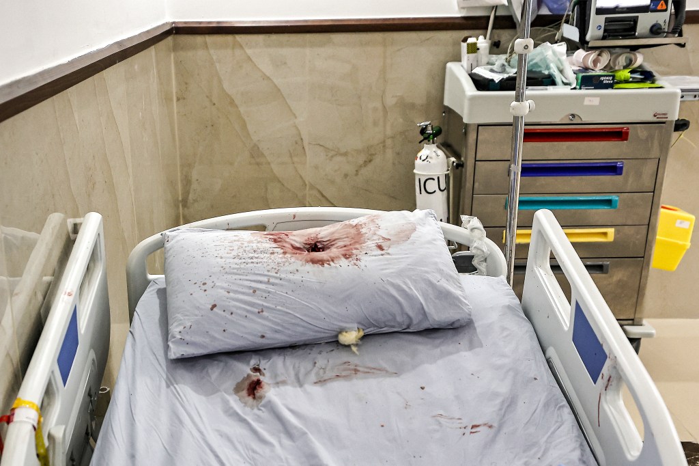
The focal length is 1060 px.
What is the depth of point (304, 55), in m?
3.534
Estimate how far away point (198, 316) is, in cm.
229.4
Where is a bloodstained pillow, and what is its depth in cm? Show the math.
Pixel: (309, 284)
Edges: (168, 296), (456, 271)
Size in the image = √((456 - 168)² + (296 - 271)²) = 289 px
Real size ≈ 64.2 cm
Depth = focal length · real size / size in the image = 1060 · 64.2 / 289 = 235.5 cm
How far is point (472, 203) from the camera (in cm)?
326.1
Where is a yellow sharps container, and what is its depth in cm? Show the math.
Pixel: (672, 237)
Edges: (665, 269), (678, 208)
Size in the image = √((678 - 665)² + (269 - 208)²) = 62 px
Real size ≈ 20.5 cm
Depth = focal length · real size / size in the image = 1060 · 20.5 / 62 = 350.5 cm
